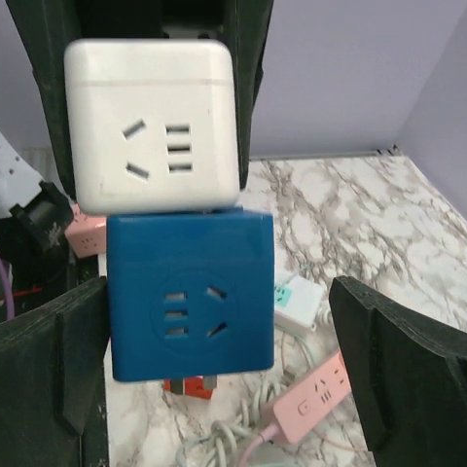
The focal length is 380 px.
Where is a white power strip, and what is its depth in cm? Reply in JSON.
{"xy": [299, 296], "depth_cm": 54.8}
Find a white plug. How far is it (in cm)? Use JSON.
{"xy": [152, 102], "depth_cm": 12.6}
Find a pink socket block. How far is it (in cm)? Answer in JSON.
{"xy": [85, 233], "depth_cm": 54.3}
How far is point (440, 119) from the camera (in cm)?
82.7
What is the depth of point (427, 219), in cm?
76.3
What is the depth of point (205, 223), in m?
0.132
